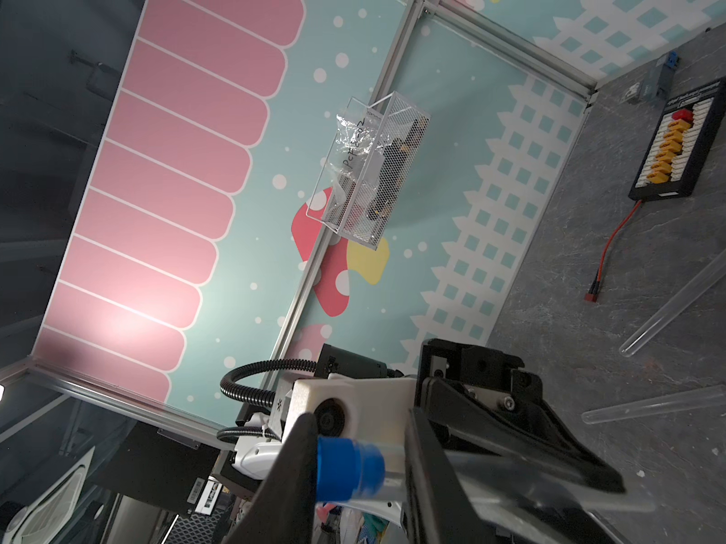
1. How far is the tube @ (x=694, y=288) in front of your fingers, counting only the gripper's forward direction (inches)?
8.9 inches
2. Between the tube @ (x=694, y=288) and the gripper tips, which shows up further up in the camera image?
the tube @ (x=694, y=288)
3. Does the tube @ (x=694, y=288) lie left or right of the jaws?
right
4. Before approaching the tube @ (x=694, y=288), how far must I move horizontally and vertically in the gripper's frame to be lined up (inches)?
right by 14.3 inches / down by 3.3 inches
